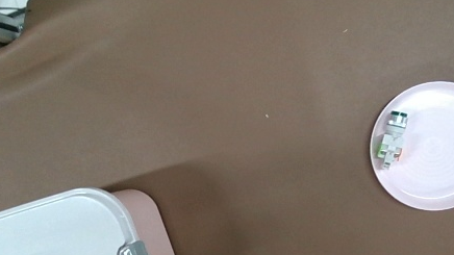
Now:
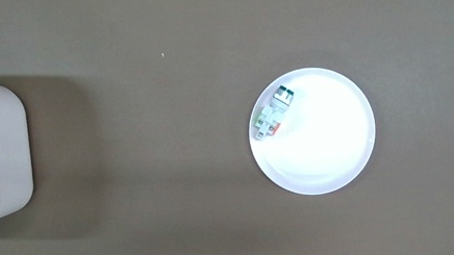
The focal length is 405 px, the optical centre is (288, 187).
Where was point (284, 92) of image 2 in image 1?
[398, 116]
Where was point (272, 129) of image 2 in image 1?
[396, 156]
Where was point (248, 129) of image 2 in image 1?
[370, 162]
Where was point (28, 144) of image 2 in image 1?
[166, 233]
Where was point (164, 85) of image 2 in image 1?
[275, 144]
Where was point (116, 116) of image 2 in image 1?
[238, 185]
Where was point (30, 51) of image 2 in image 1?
[146, 149]
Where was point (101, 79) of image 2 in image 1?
[216, 155]
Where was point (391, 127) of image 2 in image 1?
out of view
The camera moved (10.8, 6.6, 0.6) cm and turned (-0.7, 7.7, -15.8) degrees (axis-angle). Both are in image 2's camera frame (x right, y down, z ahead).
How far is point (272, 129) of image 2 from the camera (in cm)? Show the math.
Same point in image 1: (396, 156)
Lens distortion: small
Corrected for the turn = (396, 156) rotated by (0.7, -7.7, 15.8) degrees = (345, 174)
Parallax in x = 345 - 272 = 73 px
Pixels from centre = 345 - 288 = 57 px
Depth = (focal length * move right - pixels from centre * move ahead) / parallax = (405 * 10.8 - 57 * 0.6) / 73 = (4374 - 34.2) / 73 = 4339.8 / 73 = 59.4 cm
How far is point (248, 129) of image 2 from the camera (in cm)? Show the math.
Same point in image 1: (370, 162)
Lens distortion: small
Corrected for the turn = (370, 162) rotated by (0.7, -7.7, 15.8) degrees = (319, 173)
Parallax in x = 319 - 248 = 71 px
Pixels from centre = 319 - 288 = 31 px
Depth = (focal length * move right - pixels from centre * move ahead) / parallax = (405 * 10.8 - 31 * 0.6) / 71 = (4374 - 18.6) / 71 = 4355.4 / 71 = 61.3 cm
